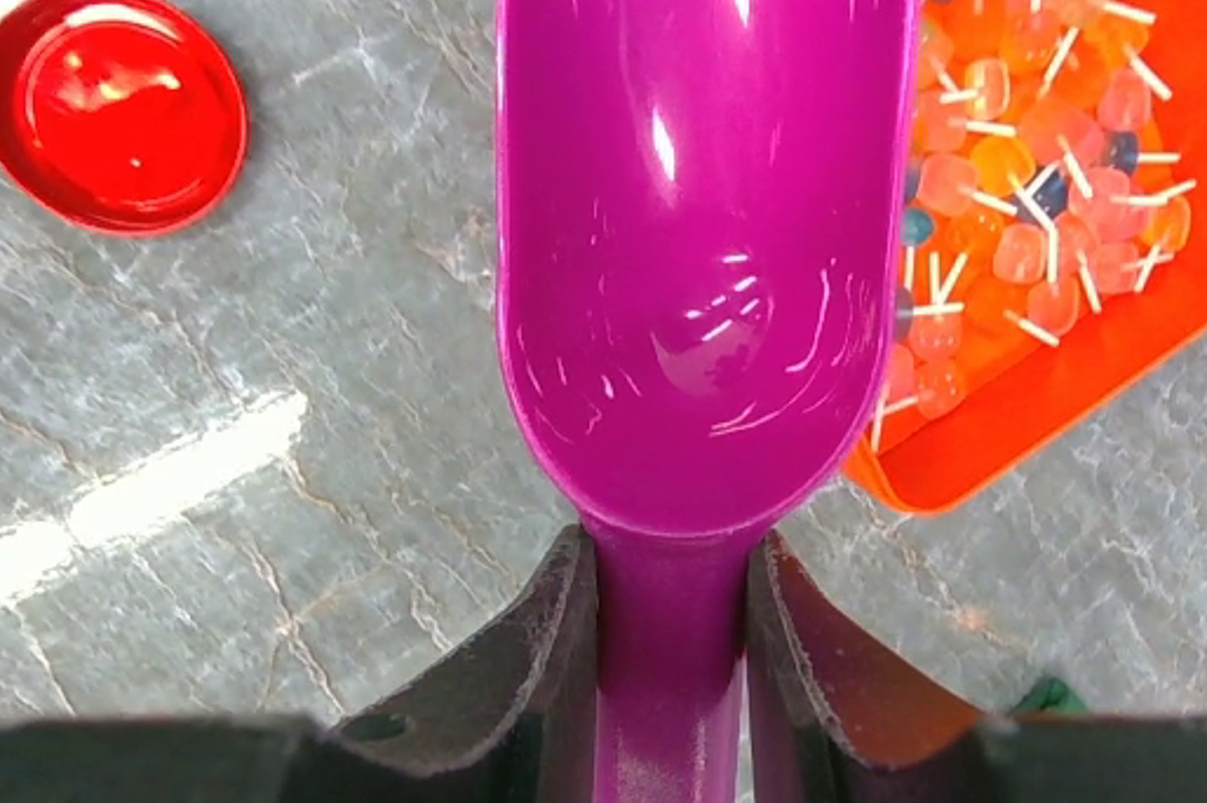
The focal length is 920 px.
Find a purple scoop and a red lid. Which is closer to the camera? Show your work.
Purple scoop: at (705, 17), depth: about 12.2 cm
Red lid: at (106, 99), depth: about 25.1 cm
Comparison: 12.2 < 25.1
Closer: purple scoop
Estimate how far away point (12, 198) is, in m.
0.254
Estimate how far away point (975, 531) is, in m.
0.382
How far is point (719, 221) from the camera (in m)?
0.130
